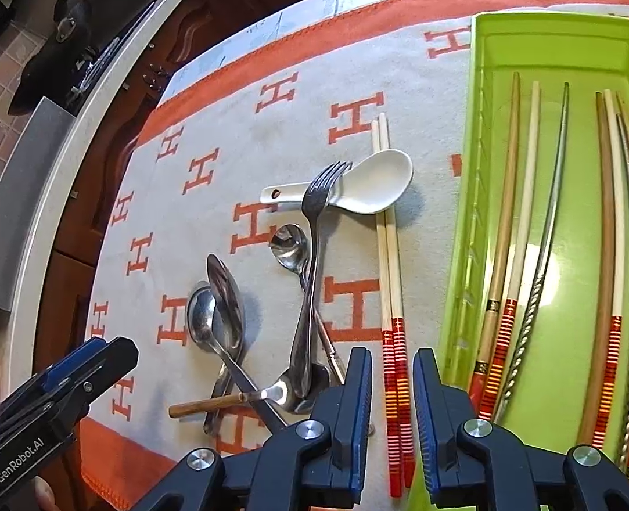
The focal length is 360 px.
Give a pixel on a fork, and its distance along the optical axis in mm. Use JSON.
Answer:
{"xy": [313, 248], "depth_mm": 230}

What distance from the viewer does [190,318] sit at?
276 mm

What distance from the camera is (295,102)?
314 millimetres

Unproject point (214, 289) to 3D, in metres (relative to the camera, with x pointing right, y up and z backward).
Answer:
(-0.074, -0.023, -0.254)

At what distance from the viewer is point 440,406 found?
0.084 m

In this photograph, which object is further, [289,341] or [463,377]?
[289,341]

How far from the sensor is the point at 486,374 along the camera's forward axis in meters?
0.148

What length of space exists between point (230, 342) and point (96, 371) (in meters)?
0.105

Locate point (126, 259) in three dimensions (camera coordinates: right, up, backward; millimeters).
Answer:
(-227, -2, -388)

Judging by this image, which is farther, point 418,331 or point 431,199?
point 431,199

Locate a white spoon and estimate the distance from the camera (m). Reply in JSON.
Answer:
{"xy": [374, 183], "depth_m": 0.216}

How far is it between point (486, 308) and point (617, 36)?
20.8 cm

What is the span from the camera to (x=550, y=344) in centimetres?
14.1

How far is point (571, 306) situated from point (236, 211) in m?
0.253

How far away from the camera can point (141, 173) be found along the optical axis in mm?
450

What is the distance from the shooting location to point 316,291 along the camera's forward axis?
22.6 cm

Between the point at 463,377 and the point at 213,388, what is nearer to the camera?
the point at 463,377

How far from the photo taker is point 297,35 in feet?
1.235

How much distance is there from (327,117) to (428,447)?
0.265m
